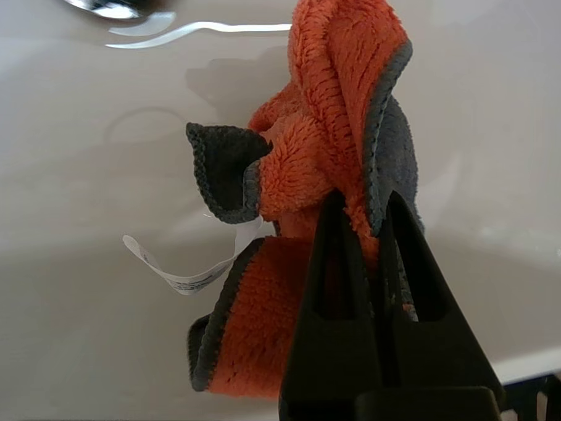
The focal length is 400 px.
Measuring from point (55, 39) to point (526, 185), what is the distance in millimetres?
318

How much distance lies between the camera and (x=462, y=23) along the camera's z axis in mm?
254

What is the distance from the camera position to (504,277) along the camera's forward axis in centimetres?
27.8

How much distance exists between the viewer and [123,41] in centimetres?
24.8

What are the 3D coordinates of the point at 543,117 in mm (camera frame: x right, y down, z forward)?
(181, -64, 258)

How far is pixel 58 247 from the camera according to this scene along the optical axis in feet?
0.859

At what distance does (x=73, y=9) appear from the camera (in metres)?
0.241

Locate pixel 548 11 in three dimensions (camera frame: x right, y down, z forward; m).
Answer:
(0.167, -0.125, 0.233)

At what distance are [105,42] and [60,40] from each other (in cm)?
2.3

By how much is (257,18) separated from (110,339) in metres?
0.220

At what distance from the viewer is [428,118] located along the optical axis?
274 millimetres

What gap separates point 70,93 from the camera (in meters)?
0.248

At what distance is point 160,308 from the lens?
0.888 feet

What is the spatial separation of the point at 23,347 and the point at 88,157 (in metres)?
0.120
